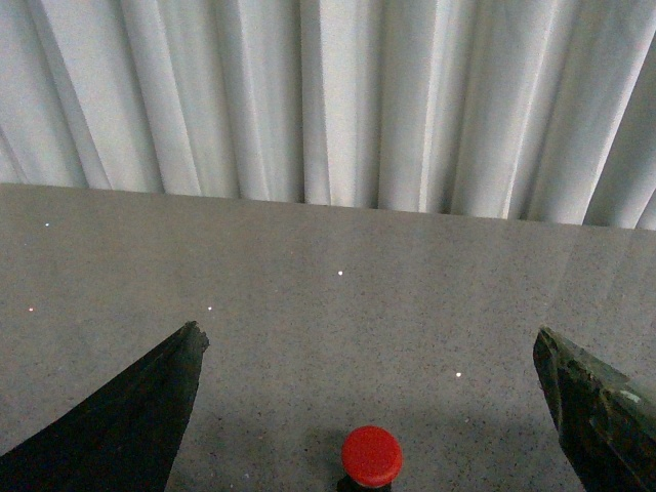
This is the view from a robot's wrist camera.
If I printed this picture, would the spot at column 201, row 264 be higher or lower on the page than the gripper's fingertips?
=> Higher.
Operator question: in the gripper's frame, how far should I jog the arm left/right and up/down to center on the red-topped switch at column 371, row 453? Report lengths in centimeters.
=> 1.6 cm right and 14.4 cm down.
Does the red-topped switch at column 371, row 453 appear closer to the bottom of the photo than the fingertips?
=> Yes.
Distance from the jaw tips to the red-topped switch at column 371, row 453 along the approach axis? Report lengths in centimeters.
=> 6.5 cm.
